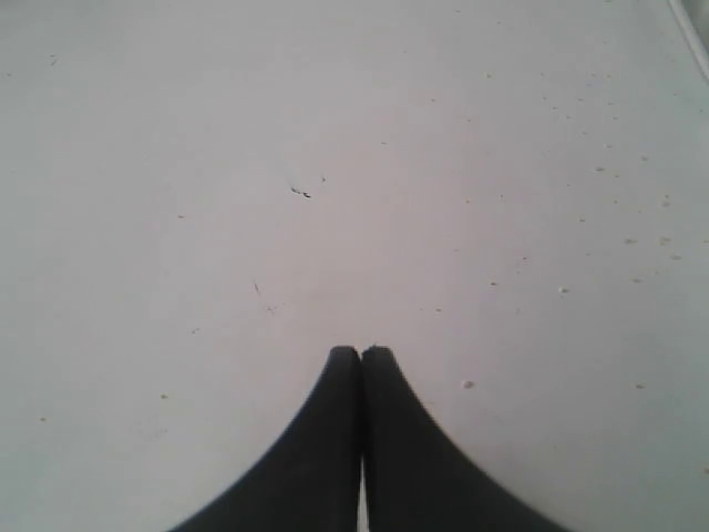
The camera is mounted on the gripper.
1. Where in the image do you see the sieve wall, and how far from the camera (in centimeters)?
I can't find the sieve wall in this picture.
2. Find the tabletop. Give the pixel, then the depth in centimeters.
(x=559, y=290), 26.0 centimeters
